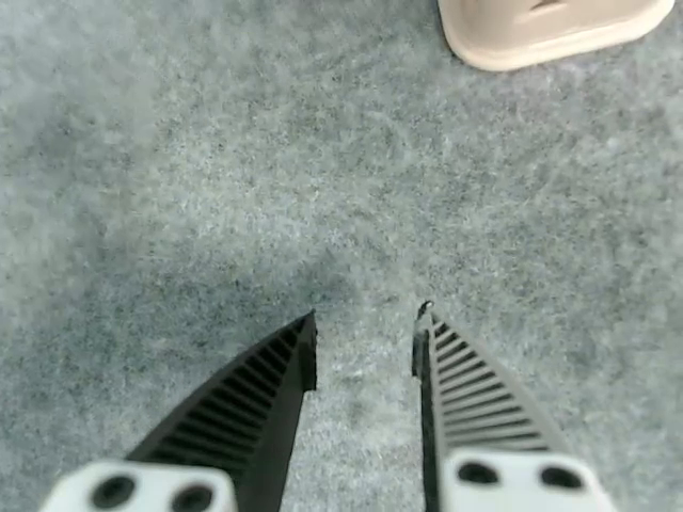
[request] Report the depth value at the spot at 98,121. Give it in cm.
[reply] Measured from the camera, the spot at 98,121 is 18.4 centimeters away.
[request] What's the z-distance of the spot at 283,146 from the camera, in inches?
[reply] The range from the camera to the spot at 283,146 is 6.7 inches.
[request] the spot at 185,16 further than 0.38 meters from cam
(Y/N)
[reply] N.
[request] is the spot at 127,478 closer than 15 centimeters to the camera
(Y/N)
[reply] Y.
